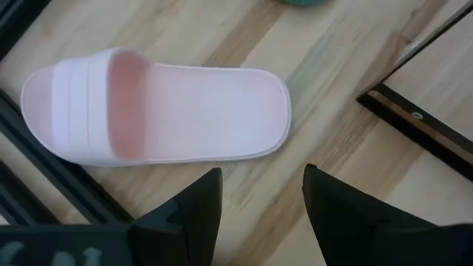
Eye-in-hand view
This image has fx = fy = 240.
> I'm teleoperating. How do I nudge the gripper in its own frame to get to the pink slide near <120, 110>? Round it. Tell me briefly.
About 4 inches left, 0 inches up and 3 inches forward.
